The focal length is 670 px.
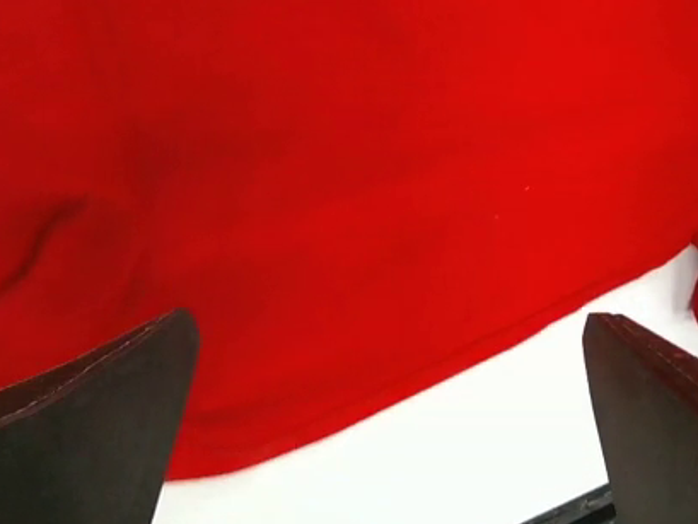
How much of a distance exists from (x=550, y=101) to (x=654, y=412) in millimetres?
170

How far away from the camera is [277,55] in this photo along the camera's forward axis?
0.663 feet

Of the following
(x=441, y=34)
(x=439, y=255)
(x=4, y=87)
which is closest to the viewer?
(x=4, y=87)

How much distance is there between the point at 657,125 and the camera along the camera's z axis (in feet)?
0.899

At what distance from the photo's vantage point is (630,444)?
0.375 ft

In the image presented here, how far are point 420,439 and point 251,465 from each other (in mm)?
73

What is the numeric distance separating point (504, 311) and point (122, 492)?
19.0cm

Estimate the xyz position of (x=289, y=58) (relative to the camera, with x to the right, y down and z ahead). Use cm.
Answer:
(-1.8, -6.2, 20.4)

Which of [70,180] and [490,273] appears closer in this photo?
[70,180]

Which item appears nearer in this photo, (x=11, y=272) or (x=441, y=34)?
(x=11, y=272)

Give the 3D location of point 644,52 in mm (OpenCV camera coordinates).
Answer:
(120, -86, 258)

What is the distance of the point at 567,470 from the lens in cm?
32.8

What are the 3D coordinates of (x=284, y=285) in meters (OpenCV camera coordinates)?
(-0.021, 0.008, 0.228)

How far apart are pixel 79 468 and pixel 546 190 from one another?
8.15 inches

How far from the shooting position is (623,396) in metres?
0.118

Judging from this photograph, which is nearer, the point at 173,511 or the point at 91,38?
the point at 91,38

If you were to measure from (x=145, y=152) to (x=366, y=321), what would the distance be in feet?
0.319

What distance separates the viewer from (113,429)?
112mm

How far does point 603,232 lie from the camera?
0.924ft

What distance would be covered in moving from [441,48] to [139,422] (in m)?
0.157

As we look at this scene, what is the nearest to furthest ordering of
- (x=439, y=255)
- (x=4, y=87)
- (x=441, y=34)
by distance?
(x=4, y=87)
(x=441, y=34)
(x=439, y=255)

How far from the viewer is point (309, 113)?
0.212 metres

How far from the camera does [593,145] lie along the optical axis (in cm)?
26.3
